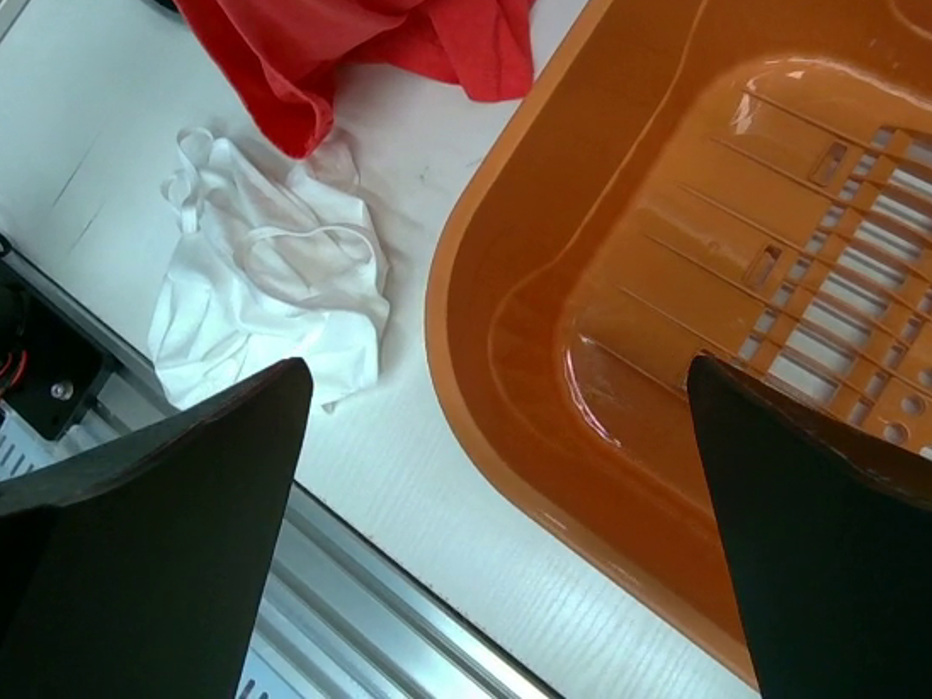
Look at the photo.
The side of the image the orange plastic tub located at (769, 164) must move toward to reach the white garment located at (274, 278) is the left.
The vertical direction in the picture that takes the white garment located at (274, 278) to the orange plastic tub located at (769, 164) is up.
